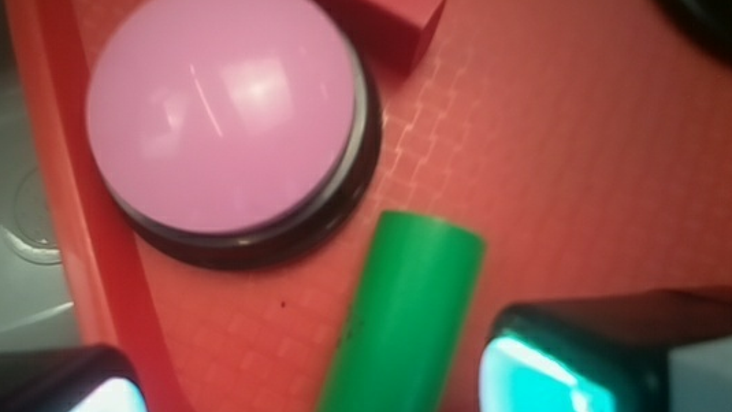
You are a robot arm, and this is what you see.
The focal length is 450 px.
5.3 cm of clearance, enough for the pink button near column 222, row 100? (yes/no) no
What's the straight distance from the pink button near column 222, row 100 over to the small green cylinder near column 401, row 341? 7.3 cm
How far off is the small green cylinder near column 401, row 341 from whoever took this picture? 10.9 cm
